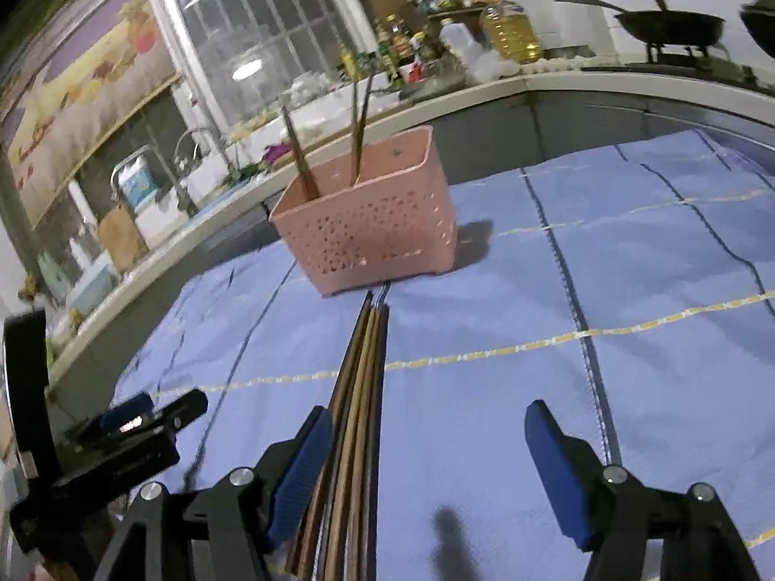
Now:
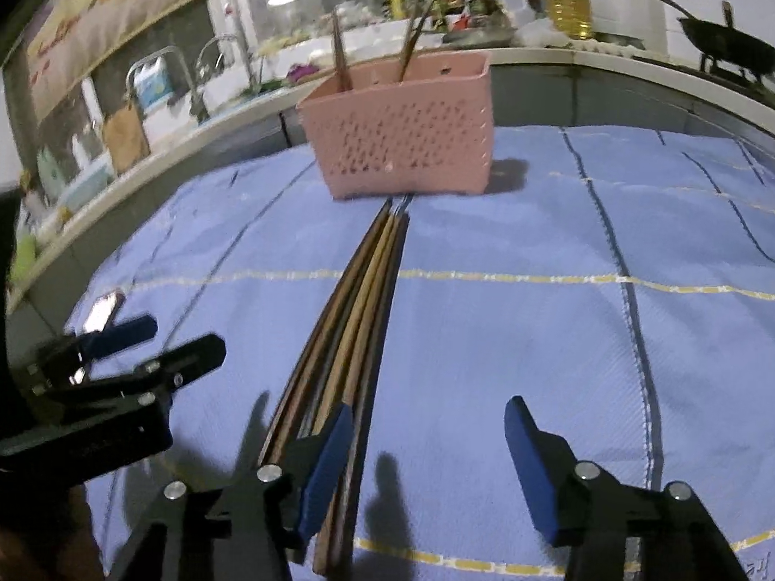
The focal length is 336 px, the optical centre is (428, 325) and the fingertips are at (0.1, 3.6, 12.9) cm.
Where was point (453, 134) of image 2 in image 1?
[411, 223]
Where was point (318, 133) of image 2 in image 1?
[295, 242]
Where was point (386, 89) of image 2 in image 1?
[342, 194]
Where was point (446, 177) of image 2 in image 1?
[415, 262]
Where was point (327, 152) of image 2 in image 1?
[306, 257]
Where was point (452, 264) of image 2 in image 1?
[429, 350]
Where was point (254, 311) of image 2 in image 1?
[269, 415]
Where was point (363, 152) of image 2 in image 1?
[337, 252]
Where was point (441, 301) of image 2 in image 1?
[423, 388]
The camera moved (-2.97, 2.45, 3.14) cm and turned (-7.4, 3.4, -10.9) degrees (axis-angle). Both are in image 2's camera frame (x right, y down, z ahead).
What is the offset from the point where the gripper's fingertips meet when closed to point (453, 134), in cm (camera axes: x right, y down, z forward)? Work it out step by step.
Match in image 1: (411, 223)
Lens distortion: too large to triangulate
Depth by eye ~ 23.1 cm
Right of the camera ~ 2.0 cm
Down from the camera ~ -14.9 cm
Offset = (right, down, depth) - fingertips = (2.0, -14.9, 23.1) - (0.1, 3.6, 12.9) = (1.9, -18.5, 10.2) cm
Between the fingers? no
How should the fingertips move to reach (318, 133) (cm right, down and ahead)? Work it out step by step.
Match in image 1: (295, 242)
Lens distortion: too large to triangulate
Depth by eye ~ 24.8 cm
Right of the camera ~ -9.6 cm
Down from the camera ~ -16.8 cm
Offset = (right, down, depth) - fingertips = (-9.6, -16.8, 24.8) - (0.1, 3.6, 12.9) = (-9.7, -20.4, 11.9) cm
Between the fingers? no
